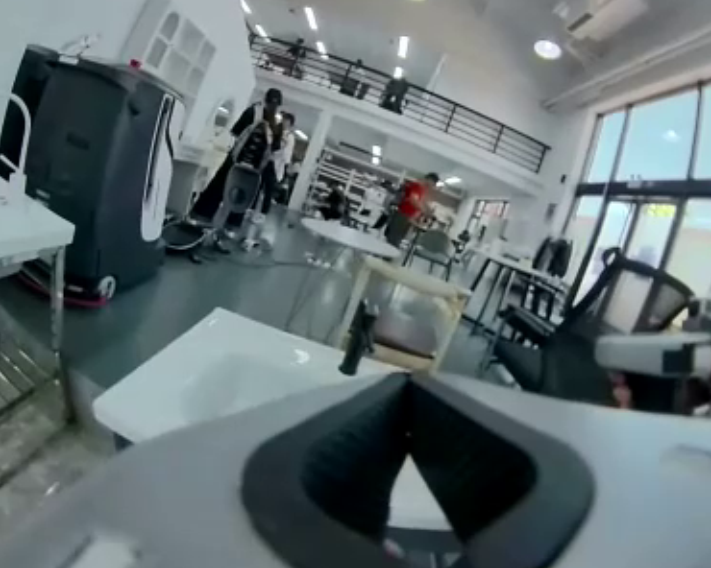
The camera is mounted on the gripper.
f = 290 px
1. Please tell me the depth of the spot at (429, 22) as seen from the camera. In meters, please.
Around 4.584 meters.
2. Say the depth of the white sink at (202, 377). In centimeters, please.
Around 52.8 centimeters.
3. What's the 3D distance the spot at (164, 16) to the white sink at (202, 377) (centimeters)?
Around 306.4 centimeters.
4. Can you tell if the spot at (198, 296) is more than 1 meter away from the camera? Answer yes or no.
Yes.
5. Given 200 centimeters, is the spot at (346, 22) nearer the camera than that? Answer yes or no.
No.
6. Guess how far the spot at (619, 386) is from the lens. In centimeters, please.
Around 20.1 centimeters.
